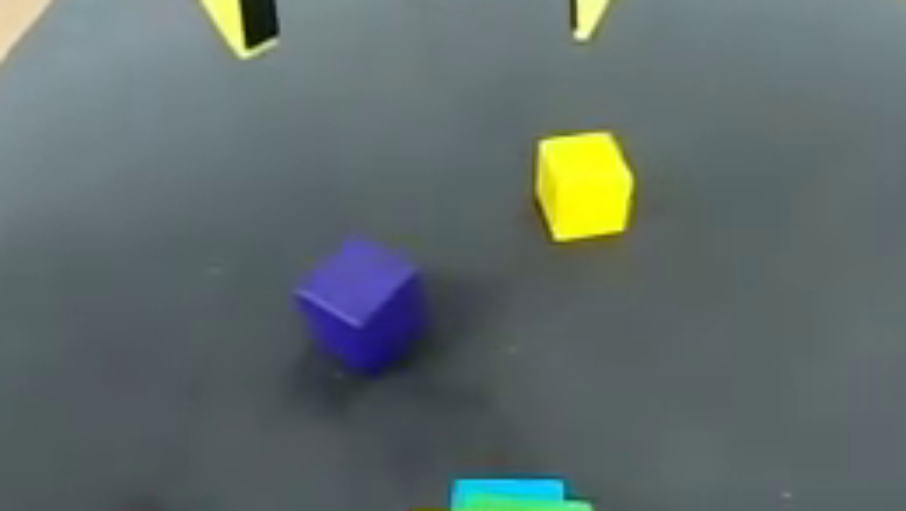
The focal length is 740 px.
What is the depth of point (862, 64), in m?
0.397
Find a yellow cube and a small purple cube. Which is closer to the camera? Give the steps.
Yellow cube: at (585, 183), depth ≈ 28.0 cm
Small purple cube: at (362, 299), depth ≈ 24.1 cm
Compare the depths: 24.1 < 28.0
Answer: small purple cube
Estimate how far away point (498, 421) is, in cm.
24.8
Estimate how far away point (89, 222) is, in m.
0.309
